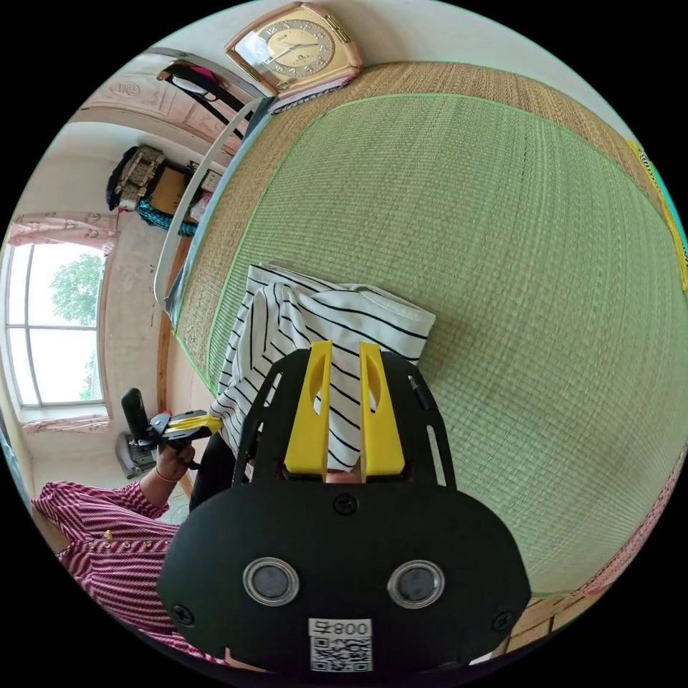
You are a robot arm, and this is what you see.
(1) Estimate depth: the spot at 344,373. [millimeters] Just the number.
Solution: 201
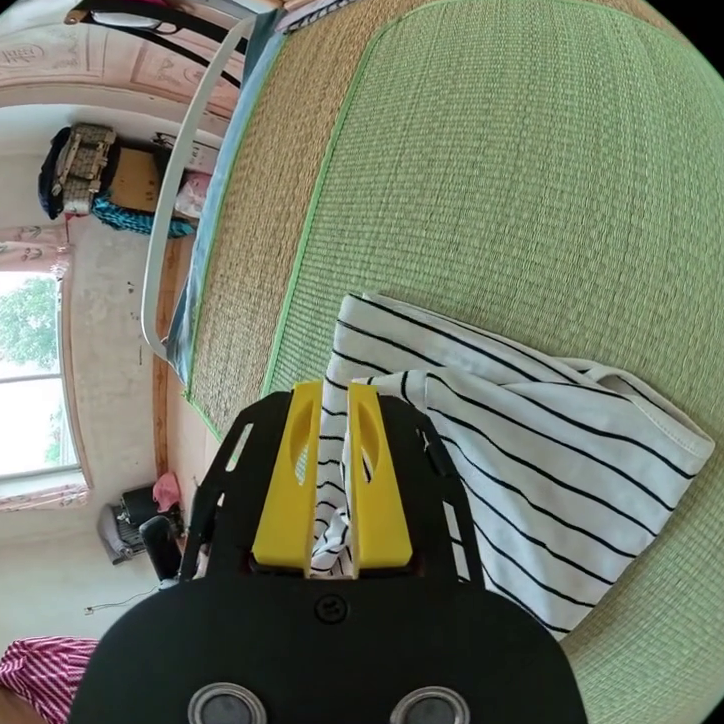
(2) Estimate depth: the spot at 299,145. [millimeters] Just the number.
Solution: 287
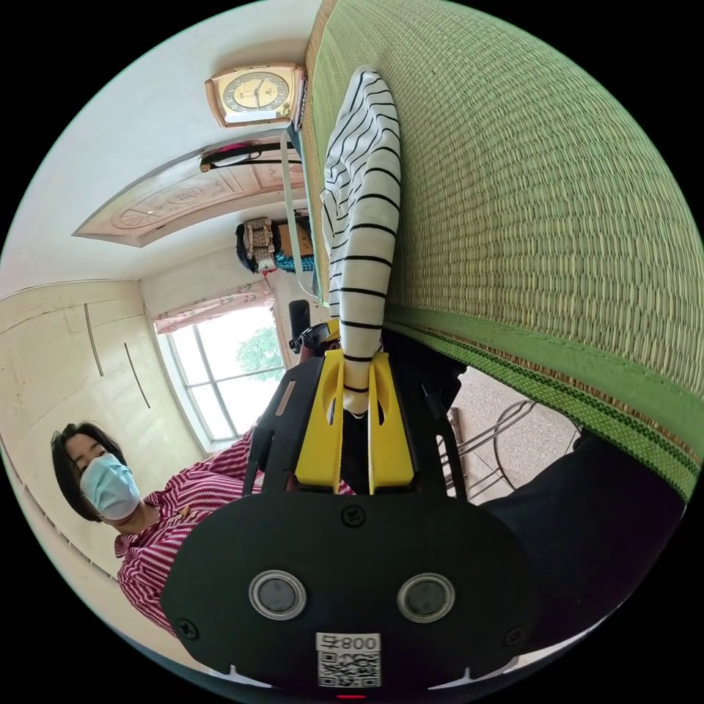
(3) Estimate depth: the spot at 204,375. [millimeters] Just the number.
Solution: 2577
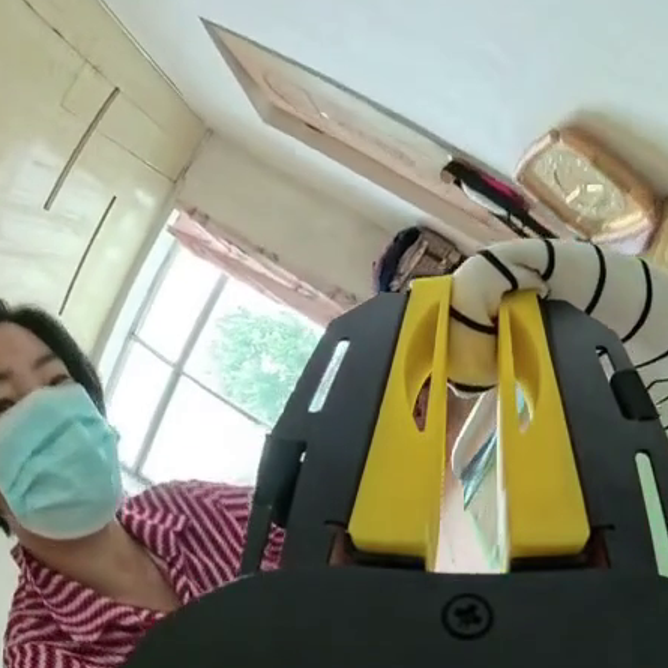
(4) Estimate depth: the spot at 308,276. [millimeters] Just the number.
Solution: 2849
